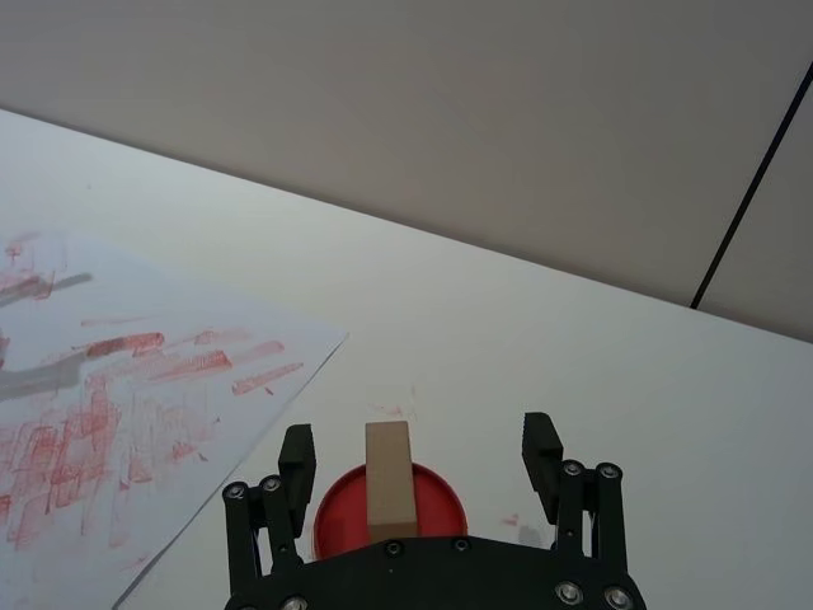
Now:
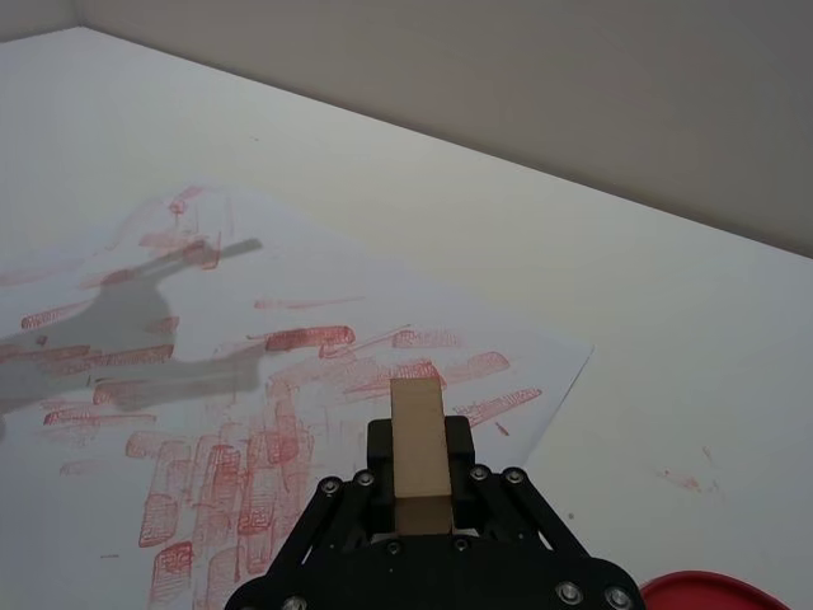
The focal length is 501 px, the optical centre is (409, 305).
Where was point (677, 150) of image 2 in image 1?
[431, 182]
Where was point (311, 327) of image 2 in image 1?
[129, 335]
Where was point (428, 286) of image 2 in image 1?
[230, 298]
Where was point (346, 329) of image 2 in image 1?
[158, 335]
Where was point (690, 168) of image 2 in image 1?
[442, 195]
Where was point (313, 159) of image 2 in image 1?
[145, 204]
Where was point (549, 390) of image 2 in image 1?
[310, 363]
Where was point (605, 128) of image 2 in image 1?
[380, 168]
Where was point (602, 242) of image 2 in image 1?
[375, 254]
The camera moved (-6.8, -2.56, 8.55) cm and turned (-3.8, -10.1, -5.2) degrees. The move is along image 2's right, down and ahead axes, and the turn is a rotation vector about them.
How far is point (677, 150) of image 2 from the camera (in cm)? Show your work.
Same point in image 1: (431, 182)
Lens distortion: small
Corrected for the turn = (431, 182) rotated by (3.8, 10.1, 5.2) degrees = (536, 149)
Parallax in x = 536 − 677 = -141 px
Pixels from centre = 536 − 409 = 127 px
Depth = (focal length × move right − pixels from centre × move ahead) / parallax = (501 × (-6.8) − 127 × 8.55) / (-141) = (-3406.8 − 1085.85) / (-141) = -4492.65 / (-141) = 31.9 cm
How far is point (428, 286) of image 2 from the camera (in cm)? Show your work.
Same point in image 1: (230, 298)
Lens distortion: small
Corrected for the turn = (230, 298) rotated by (3.8, 10.1, 5.2) degrees = (327, 254)
Parallax in x = 327 − 428 = -101 px
Pixels from centre = 327 − 409 = -82 px
Depth = (focal length × move right − pixels from centre × move ahead) / parallax = (501 × (-6.8) − (-82) × 8.55) / (-101) = (-3406.8 − (-701.1)) / (-101) = -2705.7 / (-101) = 26.8 cm
